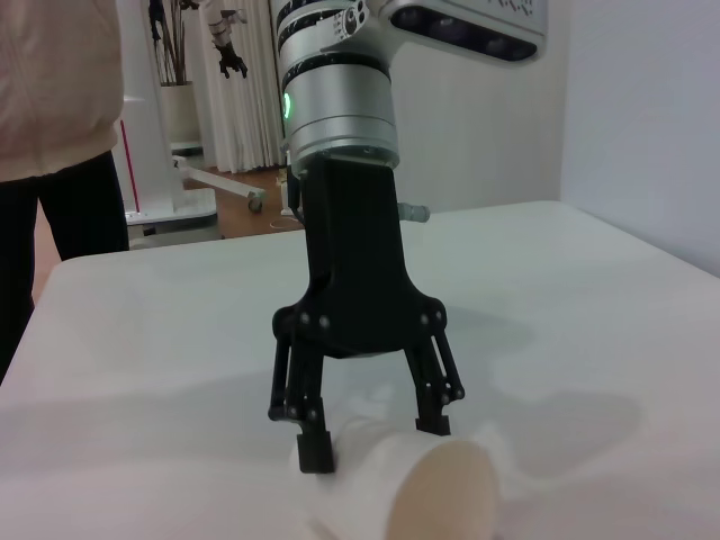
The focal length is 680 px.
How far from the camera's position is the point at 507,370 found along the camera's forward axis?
1.600 ft

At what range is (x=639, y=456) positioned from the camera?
0.40m

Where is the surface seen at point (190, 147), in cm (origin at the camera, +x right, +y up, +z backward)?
(-95.6, 67.2, -369.9)

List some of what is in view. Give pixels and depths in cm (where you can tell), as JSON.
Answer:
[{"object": "plain off-white wall", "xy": [641, 113], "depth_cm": 66.6}, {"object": "floor", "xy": [242, 215], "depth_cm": 279.5}, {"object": "white curtain", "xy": [242, 101], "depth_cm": 332.7}, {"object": "person", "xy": [56, 135]}]

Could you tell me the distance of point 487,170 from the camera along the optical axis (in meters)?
1.32

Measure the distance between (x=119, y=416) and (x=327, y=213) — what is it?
0.802ft

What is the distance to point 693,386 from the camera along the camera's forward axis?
459 millimetres

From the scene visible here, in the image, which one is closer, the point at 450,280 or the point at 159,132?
the point at 450,280

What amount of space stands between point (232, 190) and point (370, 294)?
2.75 metres

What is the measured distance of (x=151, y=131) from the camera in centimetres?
221.0

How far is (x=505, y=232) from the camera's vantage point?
75.5 cm

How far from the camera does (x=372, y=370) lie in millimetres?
493

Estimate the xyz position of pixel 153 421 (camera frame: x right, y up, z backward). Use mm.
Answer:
(-138, -96, -443)

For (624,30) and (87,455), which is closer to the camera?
(87,455)

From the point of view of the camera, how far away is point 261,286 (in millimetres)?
645

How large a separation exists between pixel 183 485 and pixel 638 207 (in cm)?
52.1

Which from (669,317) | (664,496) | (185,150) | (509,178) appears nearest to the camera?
(664,496)

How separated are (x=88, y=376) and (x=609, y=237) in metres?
0.52
